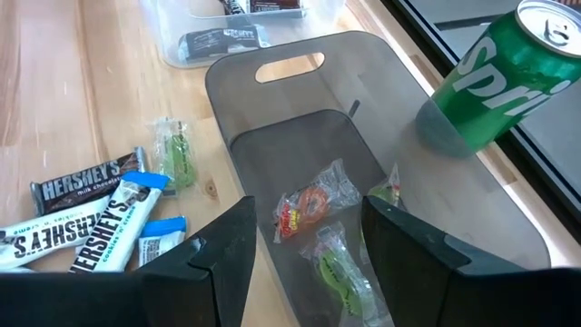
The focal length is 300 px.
- Check whether the end effector's approach axis comes within 20mm of the red-orange sweet @ (307,208).
a: No
b: Yes
- a
- Is the grey basket @ (363,136) located on the left relative to the gripper in this image?
a: Yes
b: No
- b
- Along the approach direction, how far must the gripper still advance to reach the grey basket @ (363,136)?
a: 167mm
b: 118mm
c: 235mm
d: 84mm
- a
- Robot self-check: advance 50mm in gripper direction; still short of the red-orange sweet @ (307,208)?
a: Yes
b: No
- a
